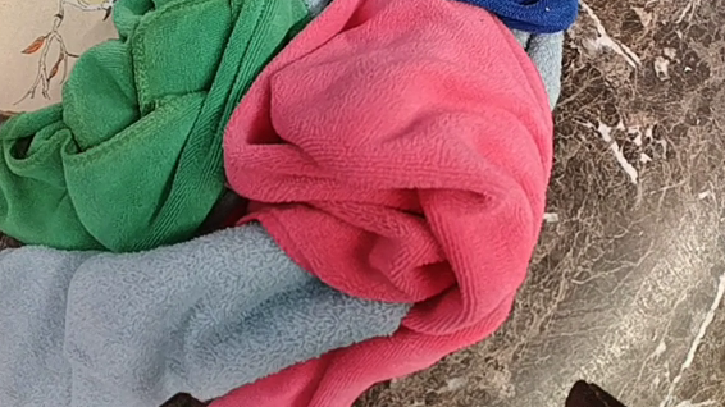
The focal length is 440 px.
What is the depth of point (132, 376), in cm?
15.4
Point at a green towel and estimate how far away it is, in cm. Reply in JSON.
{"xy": [113, 169], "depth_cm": 16.3}
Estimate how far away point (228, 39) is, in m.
0.19
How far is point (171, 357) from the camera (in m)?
0.16
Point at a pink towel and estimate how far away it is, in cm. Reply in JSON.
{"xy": [390, 141], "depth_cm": 12.7}
